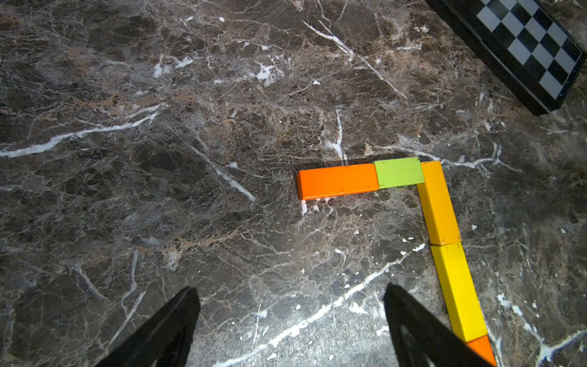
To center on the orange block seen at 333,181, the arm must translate right.
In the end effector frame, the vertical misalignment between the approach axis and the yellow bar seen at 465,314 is 0.13 m down.
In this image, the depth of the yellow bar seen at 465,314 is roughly 0.22 m.
